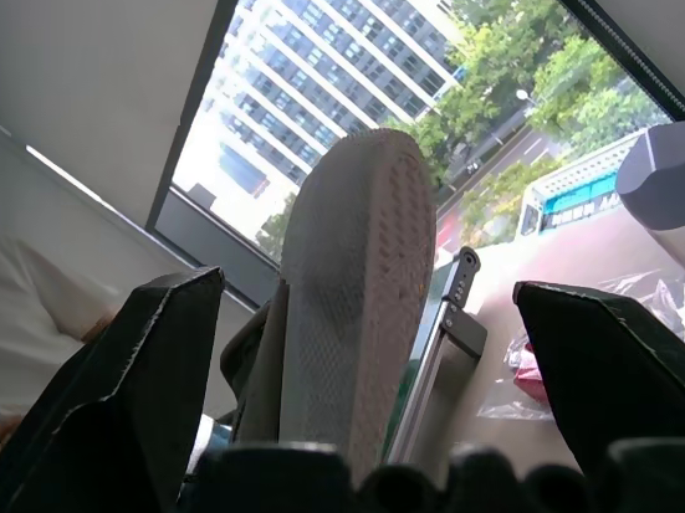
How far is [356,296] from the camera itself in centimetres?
10.5

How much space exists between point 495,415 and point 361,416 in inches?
17.18

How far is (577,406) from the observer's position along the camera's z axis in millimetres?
84

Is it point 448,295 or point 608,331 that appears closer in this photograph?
point 608,331

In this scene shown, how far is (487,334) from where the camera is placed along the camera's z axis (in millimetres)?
638

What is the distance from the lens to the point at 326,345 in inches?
4.20

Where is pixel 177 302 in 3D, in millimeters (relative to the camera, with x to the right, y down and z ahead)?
(-27, 7, 79)

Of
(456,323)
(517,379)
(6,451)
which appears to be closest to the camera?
(6,451)

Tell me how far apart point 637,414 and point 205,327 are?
0.08m

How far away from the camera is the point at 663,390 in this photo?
64 millimetres

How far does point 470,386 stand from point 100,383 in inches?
22.23

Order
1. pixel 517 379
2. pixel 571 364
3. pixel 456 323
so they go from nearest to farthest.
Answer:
1. pixel 571 364
2. pixel 517 379
3. pixel 456 323

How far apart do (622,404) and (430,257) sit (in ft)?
0.19

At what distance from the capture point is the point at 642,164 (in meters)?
0.31

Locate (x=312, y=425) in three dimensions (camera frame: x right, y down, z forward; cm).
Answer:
(-0.6, 3.6, 10.3)

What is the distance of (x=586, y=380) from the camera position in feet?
0.26

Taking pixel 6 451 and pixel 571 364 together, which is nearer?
pixel 6 451

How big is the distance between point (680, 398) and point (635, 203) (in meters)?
0.28

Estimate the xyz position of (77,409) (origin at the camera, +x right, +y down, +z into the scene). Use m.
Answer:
(-0.031, 0.018, 0.057)

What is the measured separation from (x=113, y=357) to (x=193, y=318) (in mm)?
24

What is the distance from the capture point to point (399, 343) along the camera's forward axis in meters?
0.12

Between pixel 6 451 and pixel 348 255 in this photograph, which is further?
pixel 348 255

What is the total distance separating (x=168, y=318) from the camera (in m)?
0.07
